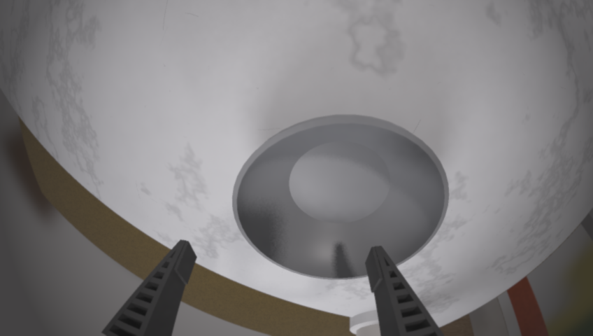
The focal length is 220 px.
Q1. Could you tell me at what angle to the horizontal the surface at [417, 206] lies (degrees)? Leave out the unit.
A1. 53

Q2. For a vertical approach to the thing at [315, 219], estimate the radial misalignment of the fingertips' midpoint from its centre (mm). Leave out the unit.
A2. 31

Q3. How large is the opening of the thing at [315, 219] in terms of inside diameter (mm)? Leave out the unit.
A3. 116

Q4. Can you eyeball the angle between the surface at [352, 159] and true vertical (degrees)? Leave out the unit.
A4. 90

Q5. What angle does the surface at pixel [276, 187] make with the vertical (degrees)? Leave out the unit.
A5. 47

